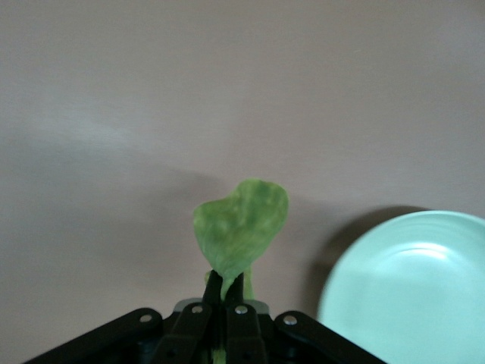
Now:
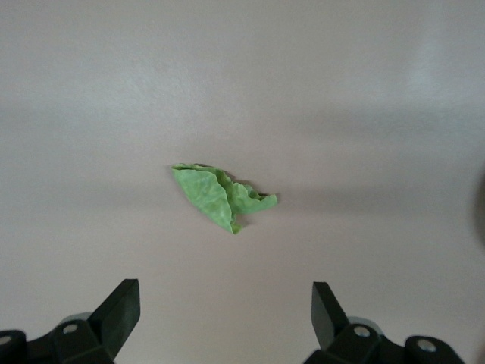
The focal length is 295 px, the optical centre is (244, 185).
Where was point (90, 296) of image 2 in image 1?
out of view
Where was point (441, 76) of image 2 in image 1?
[243, 128]
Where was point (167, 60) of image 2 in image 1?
out of view
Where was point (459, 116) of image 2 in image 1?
[261, 179]
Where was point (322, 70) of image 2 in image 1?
[109, 87]
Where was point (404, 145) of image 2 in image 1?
[192, 199]
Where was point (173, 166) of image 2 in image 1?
out of view
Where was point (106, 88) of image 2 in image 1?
out of view
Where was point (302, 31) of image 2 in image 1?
[95, 40]
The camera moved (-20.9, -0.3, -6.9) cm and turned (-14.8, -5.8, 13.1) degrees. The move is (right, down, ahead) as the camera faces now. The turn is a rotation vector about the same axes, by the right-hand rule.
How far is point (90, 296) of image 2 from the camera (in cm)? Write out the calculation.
In image 1: out of view, so can't triangulate
Depth by eye ≈ 41.1 cm
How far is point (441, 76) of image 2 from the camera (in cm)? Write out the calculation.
In image 1: (243, 128)
Lens distortion: small
With the camera's turn undone = (243, 128) rotated by (14.8, 5.8, -13.1) degrees = (251, 42)
Disparity in x = 251 - 441 = -190 px
Pixels from centre = 251 - 244 = 7 px
Depth = (focal length × move right - pixels from centre × move ahead) / disparity = (295 × (-20.9) - 7 × (-6.9)) / (-190) = (-6165.5 - (-48.3)) / (-190) = -6117.2 / (-190) = 32.2 cm
